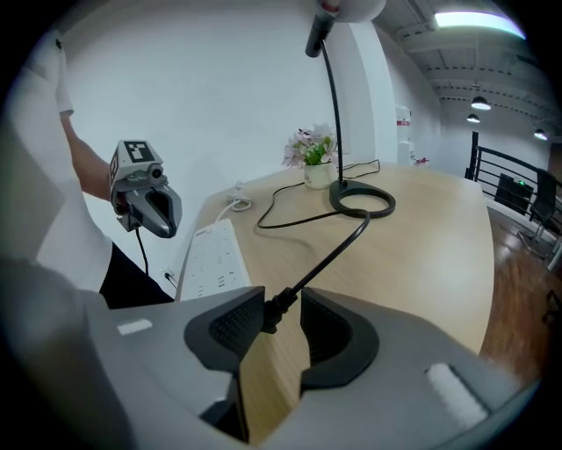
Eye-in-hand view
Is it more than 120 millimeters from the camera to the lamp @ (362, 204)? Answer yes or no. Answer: Yes.
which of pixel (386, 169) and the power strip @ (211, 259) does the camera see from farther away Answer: Pixel (386, 169) is more distant.
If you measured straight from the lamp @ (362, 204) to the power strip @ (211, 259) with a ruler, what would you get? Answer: They're about 32.1 centimeters apart.
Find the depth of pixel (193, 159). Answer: Roughly 65.2 centimeters from the viewpoint.
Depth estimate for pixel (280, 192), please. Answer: Around 46.8 centimeters.
